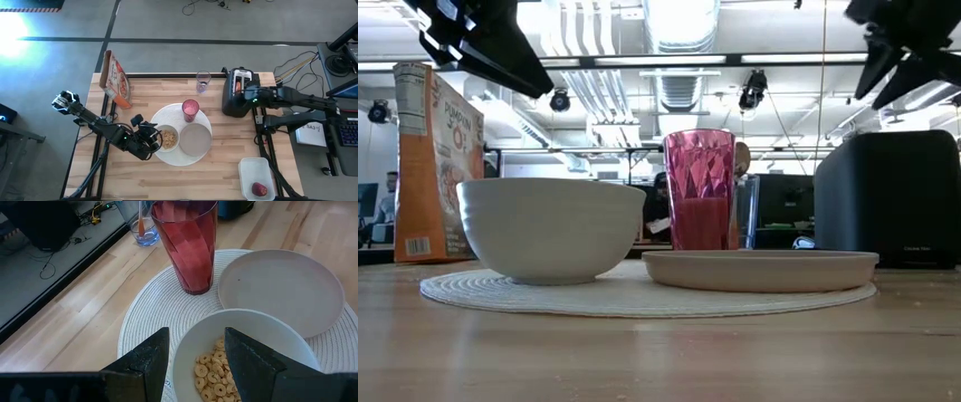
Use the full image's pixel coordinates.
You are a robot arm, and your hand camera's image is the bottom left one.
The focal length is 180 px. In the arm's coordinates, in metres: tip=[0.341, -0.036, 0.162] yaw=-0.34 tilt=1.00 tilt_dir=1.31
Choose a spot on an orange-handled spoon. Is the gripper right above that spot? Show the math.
Orange-handled spoon: at (141, 223)
Spot straight below the gripper: (205, 387)
Error right in the picture ≈ -0.117 m
Error up in the picture ≈ 0.354 m
Picture right, in the arm's axes = (cos(yaw), sin(yaw)) = (cos(-0.34), sin(-0.34)) = (0.943, -0.333)
Picture up, in the arm's axes = (-sin(yaw), cos(yaw)) = (0.333, 0.943)
Move = error right · picture right + error up · picture up = -0.117 · (0.943, -0.333) + 0.354 · (0.333, 0.943) = (0.008, 0.373) m
Target = tip + move = (0.341, -0.036) + (0.008, 0.373) = (0.349, 0.337) m
Length of the move = √(0.008² + 0.373²) = 0.373 m
Lined up (within 0.02 m)? 0.373 ≥ 0.02, so no
